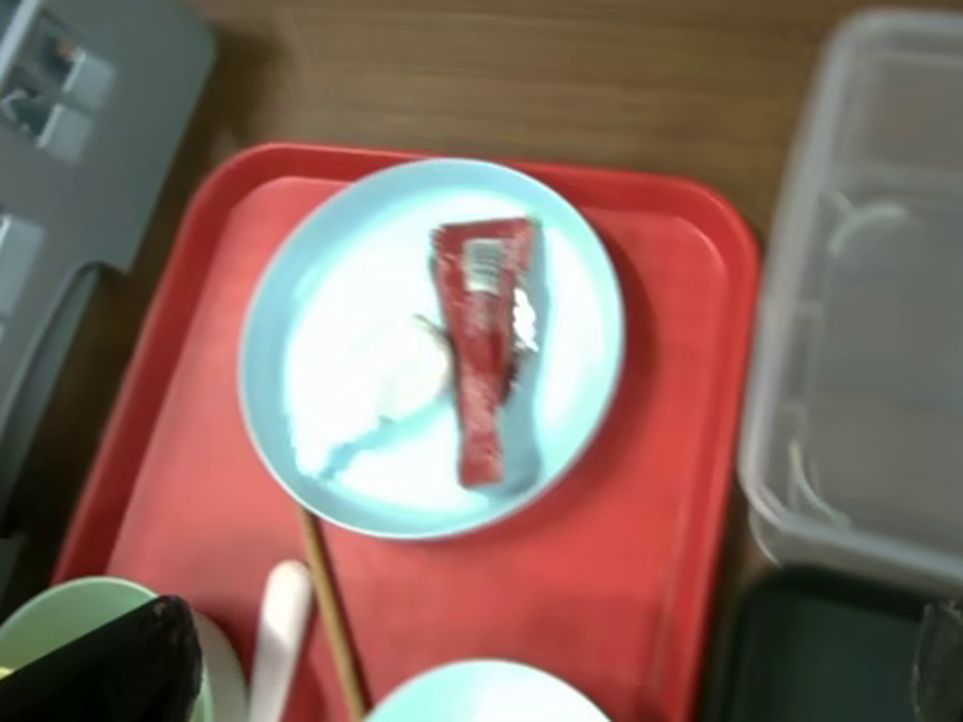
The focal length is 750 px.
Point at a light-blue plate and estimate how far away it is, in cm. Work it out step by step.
Position in the image: (345, 285)
Opposite edges: (241, 349), (622, 349)
Size in the image = 622 − 241 = 381 px
Physical size ≈ 18.6 cm
Distance = focal length × physical size ÷ size in the image = 750 × 18.6 ÷ 381 = 36.6 cm
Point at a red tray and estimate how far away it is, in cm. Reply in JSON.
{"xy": [565, 592], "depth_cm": 32.1}
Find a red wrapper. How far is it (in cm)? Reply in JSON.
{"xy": [482, 248], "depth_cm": 36.2}
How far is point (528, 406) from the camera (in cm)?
34.0
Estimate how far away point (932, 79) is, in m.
0.26
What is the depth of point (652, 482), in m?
0.33
